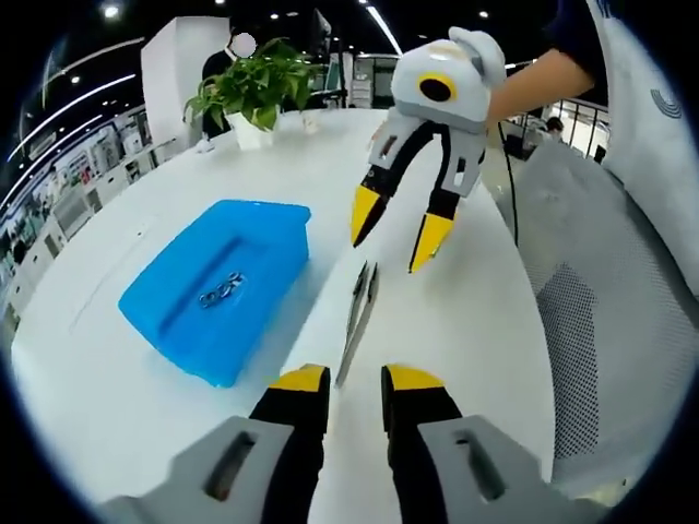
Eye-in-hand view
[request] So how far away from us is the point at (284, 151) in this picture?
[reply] 0.540 meters
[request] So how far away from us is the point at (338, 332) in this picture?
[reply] 0.170 meters
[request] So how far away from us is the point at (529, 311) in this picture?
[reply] 0.176 meters
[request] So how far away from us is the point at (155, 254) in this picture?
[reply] 0.236 meters
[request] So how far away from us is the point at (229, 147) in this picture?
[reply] 0.658 meters
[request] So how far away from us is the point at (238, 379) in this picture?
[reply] 0.135 meters
